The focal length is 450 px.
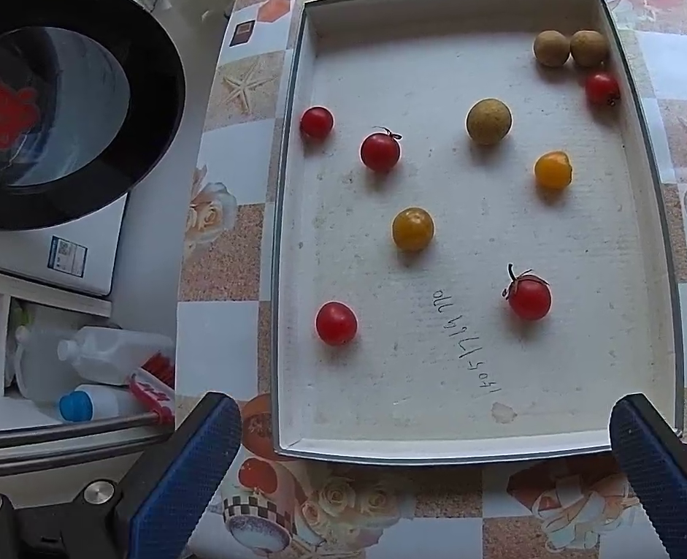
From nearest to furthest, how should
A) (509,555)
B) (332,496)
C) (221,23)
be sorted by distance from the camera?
(509,555) → (332,496) → (221,23)

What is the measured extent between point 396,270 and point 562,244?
0.313ft

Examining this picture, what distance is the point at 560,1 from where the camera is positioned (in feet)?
0.795

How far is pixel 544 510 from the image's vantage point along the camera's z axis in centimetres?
20.4

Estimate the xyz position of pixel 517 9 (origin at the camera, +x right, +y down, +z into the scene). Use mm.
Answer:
(114, -190, 257)

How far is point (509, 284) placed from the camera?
23.3 cm

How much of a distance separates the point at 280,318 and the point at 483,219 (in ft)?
0.412

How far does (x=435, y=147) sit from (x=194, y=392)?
0.717 feet

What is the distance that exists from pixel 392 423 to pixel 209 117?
255mm

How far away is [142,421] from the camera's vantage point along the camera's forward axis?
0.579 meters

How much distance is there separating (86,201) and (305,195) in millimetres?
663

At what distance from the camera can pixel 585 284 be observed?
8.73 inches

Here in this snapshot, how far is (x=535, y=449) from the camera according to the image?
200mm

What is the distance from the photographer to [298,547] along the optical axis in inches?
9.43

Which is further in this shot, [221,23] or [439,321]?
[221,23]

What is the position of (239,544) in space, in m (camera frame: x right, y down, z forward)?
(-0.074, 0.169, 0.251)

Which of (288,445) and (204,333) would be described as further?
(204,333)

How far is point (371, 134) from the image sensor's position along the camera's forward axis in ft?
0.838

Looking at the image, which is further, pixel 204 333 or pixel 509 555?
pixel 204 333

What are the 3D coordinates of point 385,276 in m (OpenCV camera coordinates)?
(0.024, -0.002, 0.255)

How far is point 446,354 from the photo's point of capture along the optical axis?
23.6 centimetres

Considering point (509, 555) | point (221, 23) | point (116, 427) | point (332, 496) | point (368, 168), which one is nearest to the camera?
point (509, 555)

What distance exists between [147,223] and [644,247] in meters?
1.016
